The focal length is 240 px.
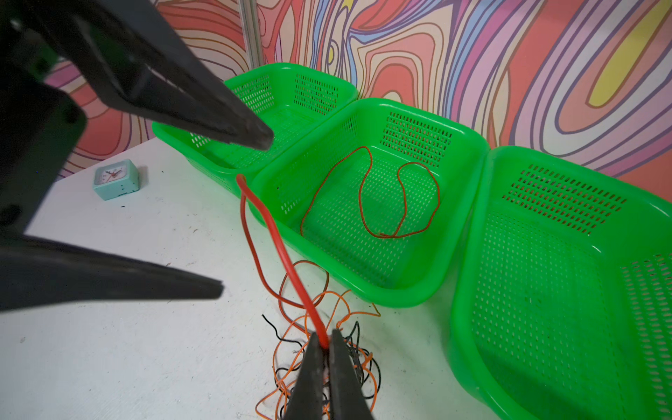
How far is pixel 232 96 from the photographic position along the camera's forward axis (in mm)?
84

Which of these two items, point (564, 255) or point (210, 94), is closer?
point (210, 94)

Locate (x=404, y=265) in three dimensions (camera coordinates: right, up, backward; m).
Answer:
(0.123, -0.080, -0.356)

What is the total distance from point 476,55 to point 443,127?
0.114 meters

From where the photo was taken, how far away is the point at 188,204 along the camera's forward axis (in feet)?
1.406

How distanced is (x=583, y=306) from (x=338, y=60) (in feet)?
1.993

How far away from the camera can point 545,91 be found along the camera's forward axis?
0.362 meters

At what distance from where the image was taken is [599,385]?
26.6 centimetres

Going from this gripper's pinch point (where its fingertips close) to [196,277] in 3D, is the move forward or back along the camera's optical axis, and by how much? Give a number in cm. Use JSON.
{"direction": "back", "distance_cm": 2.1}

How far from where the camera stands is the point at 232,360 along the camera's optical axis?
0.279 m

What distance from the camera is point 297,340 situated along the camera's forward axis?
0.294 metres

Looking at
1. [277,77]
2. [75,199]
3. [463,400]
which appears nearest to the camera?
[463,400]

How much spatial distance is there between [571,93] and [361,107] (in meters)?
0.319

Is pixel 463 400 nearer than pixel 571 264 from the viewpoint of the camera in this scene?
Yes

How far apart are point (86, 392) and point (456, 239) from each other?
444mm

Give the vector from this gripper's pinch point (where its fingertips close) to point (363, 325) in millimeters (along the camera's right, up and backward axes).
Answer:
(54, -92, -211)

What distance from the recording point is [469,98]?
42.9 cm

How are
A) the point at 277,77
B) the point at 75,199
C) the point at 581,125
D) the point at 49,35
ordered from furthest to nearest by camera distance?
the point at 277,77
the point at 75,199
the point at 581,125
the point at 49,35

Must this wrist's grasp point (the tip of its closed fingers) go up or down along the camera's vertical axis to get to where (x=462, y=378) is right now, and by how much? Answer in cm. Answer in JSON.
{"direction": "down", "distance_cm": 11.6}

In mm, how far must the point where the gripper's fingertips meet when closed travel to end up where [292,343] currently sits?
227

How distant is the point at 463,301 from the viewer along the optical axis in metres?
0.219

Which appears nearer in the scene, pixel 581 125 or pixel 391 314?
pixel 391 314

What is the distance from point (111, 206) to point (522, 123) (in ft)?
2.398

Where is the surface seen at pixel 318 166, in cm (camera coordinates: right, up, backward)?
(-0.8, 7.2, -43.2)

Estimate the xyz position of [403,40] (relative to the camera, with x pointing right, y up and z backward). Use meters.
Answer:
(0.156, 0.304, -0.451)

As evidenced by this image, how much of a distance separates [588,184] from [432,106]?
0.269 m

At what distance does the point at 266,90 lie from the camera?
1.987ft
